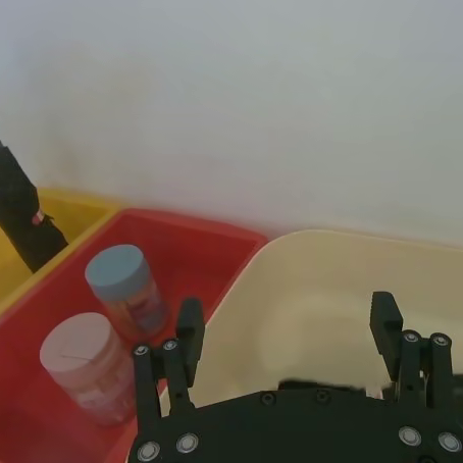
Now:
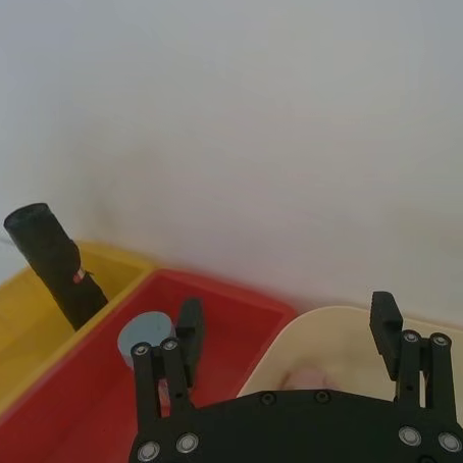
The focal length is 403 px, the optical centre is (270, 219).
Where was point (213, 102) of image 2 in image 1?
[178, 15]
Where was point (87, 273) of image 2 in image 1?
[46, 217]
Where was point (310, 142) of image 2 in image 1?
[280, 52]
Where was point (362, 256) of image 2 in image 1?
[332, 176]
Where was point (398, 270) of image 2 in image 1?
[367, 187]
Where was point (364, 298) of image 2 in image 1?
[334, 222]
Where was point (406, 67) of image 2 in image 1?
out of view
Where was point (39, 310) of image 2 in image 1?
out of view
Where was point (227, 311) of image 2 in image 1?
[197, 246]
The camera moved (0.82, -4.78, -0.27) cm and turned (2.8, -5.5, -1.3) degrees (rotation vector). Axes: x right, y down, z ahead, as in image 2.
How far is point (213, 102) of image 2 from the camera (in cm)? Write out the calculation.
Match in image 1: (178, 15)
Lens distortion: small
Corrected for the turn = (178, 15) rotated by (-2.8, 5.5, 1.3) degrees = (224, 41)
Disparity in y = 41 - 102 = -61 px
Pixels from centre = 41 - 219 = -178 px
Depth = (focal length * move down - pixels from centre * move ahead) / disparity = (403 * (-4.78) - (-178) * (-0.27)) / (-61) = (-1926.34 - 48.06) / (-61) = -1974.4 / (-61) = 32.4 cm
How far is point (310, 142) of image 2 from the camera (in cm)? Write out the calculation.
Match in image 1: (280, 52)
Lens distortion: small
Corrected for the turn = (280, 52) rotated by (-2.8, 5.5, 1.3) degrees = (322, 74)
Disparity in y = 74 - 142 = -68 px
Pixels from centre = 74 - 219 = -145 px
Depth = (focal length * move down - pixels from centre * move ahead) / disparity = (403 * (-4.78) - (-145) * (-0.27)) / (-68) = (-1926.34 - 39.15) / (-68) = -1965.49 / (-68) = 28.9 cm
